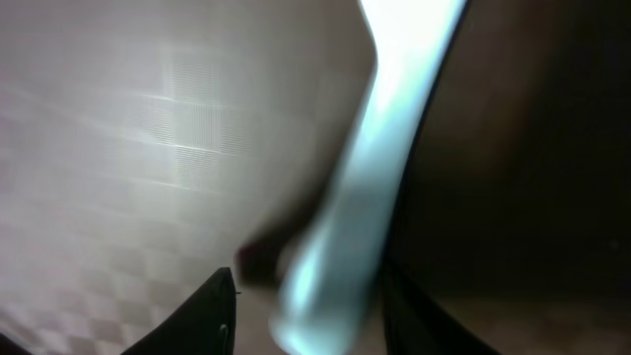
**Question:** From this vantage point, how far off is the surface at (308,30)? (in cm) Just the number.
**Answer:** 7

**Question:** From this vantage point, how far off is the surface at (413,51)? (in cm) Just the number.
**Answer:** 7

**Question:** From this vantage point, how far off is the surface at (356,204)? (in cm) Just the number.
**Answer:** 8

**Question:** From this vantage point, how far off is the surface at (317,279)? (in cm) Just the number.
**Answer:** 9

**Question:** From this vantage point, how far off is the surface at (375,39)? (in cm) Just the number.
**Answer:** 7

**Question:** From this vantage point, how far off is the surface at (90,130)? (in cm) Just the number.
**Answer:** 9

